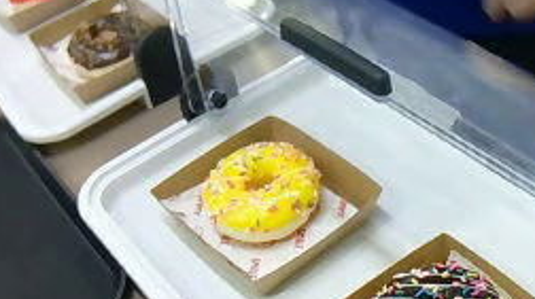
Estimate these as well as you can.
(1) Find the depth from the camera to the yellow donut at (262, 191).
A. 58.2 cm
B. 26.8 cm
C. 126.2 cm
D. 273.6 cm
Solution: A. 58.2 cm
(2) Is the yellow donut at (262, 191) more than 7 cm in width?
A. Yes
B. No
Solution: A. Yes
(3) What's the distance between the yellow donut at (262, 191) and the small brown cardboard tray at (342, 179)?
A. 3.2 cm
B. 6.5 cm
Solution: B. 6.5 cm
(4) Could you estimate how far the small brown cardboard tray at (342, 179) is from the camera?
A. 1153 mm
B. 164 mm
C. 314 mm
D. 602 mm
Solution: D. 602 mm
